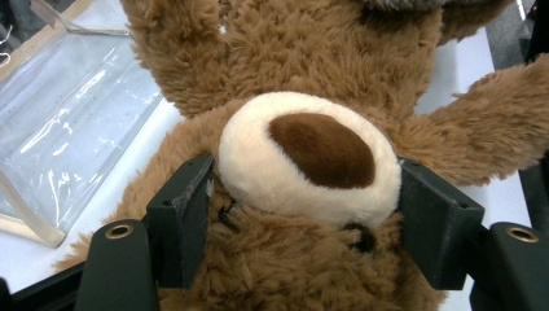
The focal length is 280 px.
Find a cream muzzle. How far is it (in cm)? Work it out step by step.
Location: (307, 158)
Edge pixels: (220, 139), (400, 175)
Size in pixels = √((400 − 220)² + (175 − 139)²) = 184 px
Physical size ≈ 6.0 cm
Depth = focal length × physical size / size in pixels = 280 × 6.0 / 184 = 9.1 cm
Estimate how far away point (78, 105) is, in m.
0.286
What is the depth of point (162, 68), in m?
0.140
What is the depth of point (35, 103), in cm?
29.6
